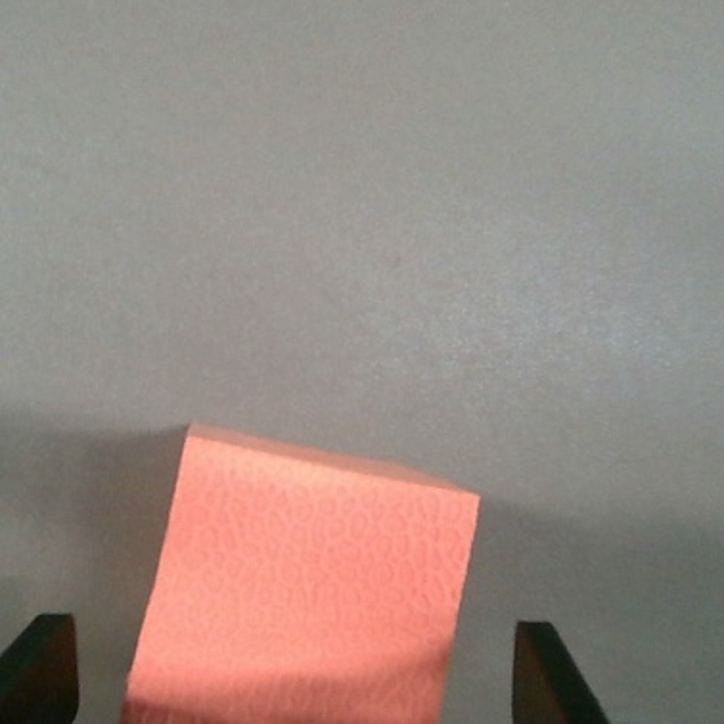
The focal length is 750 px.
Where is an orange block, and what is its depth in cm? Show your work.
Position in the image: (301, 625)
Edges: (154, 588), (451, 648)
Size in pixels = sqrt((451 - 154)^2 + (648 - 588)^2) = 303 px
Actual size ≈ 5.5 cm
Depth = focal length * actual size / size in pixels = 750 * 5.5 / 303 = 13.6 cm
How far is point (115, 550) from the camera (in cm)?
18.7
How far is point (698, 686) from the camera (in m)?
0.212
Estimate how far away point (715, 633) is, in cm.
21.4
